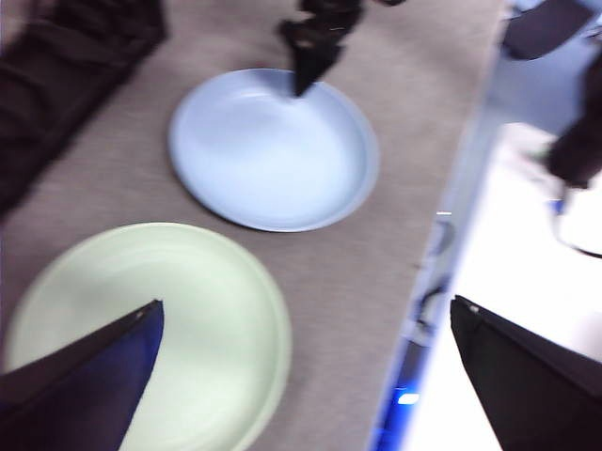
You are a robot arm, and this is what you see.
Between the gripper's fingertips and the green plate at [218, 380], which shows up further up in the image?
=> the gripper's fingertips
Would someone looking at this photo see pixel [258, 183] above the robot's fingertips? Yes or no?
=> yes
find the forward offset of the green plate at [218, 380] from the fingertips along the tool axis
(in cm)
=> 16.0 cm
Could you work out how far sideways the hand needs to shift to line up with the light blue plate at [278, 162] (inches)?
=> left: 1.2 in
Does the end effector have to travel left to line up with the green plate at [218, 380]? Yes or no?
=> yes
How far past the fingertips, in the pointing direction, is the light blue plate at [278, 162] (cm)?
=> 32.4 cm
